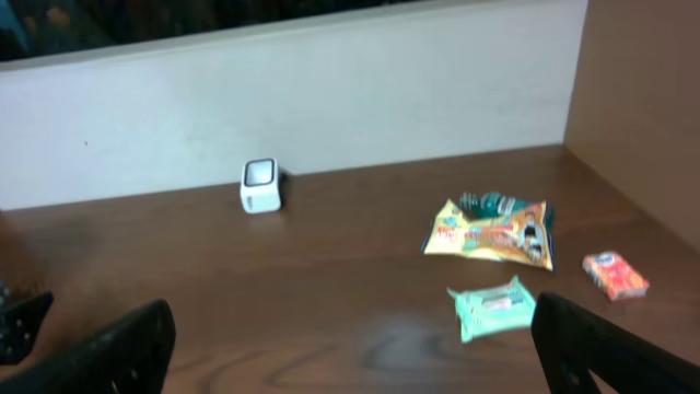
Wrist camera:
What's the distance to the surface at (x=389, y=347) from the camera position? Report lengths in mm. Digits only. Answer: 517
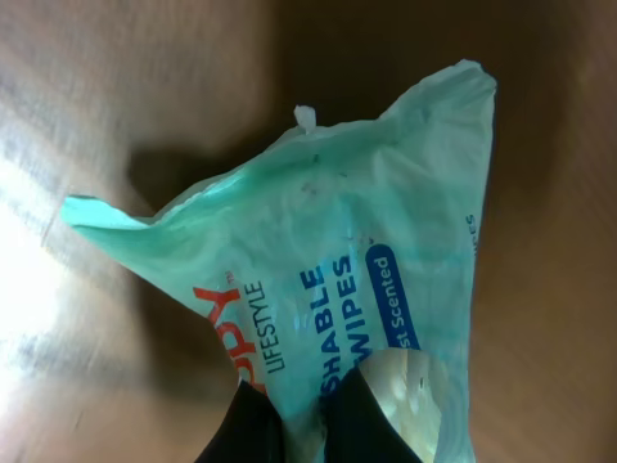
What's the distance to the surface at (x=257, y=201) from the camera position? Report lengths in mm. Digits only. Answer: 72
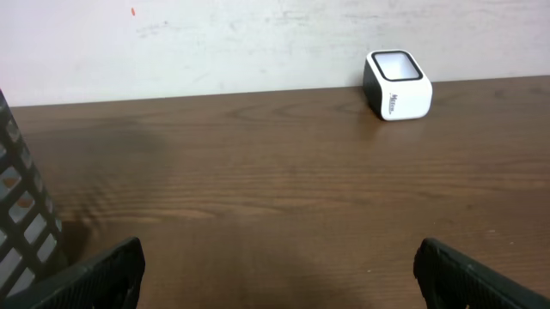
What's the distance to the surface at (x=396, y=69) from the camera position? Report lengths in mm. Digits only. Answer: 475
